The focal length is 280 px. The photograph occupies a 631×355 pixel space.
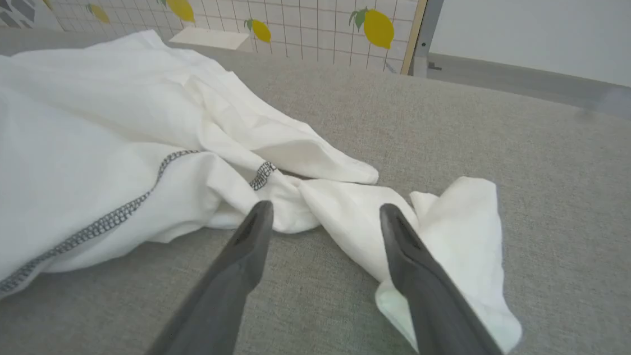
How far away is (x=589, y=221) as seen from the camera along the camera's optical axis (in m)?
0.177

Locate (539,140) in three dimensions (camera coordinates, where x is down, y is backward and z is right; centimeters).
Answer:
(-3.2, -23.2, 19.1)

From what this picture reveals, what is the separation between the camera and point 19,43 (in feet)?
1.199

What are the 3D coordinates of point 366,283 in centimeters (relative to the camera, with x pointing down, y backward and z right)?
(5.9, -15.1, 2.9)

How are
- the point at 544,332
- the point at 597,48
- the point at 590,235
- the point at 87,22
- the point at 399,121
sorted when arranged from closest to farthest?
1. the point at 544,332
2. the point at 590,235
3. the point at 399,121
4. the point at 597,48
5. the point at 87,22

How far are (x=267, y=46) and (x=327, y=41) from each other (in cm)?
19.0

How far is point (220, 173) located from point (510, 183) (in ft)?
0.650

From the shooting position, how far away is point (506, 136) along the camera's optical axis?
0.766 ft

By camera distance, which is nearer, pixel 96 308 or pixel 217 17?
pixel 96 308

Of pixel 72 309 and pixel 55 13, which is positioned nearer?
pixel 72 309

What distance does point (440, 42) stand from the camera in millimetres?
878

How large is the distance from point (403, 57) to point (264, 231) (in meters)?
0.791

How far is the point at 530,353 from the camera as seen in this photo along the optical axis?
12.8cm

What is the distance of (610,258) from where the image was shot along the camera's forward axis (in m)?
0.160

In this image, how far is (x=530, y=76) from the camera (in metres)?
0.879

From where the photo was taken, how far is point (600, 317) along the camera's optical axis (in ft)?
0.455

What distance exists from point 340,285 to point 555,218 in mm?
152

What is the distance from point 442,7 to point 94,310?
3.286 ft

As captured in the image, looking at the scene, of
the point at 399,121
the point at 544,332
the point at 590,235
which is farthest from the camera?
the point at 399,121

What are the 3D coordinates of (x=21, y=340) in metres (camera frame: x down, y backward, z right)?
(0.085, -0.133, -0.153)

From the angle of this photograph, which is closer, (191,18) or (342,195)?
(342,195)

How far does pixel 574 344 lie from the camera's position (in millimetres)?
130

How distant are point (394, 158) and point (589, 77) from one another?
1.041 meters
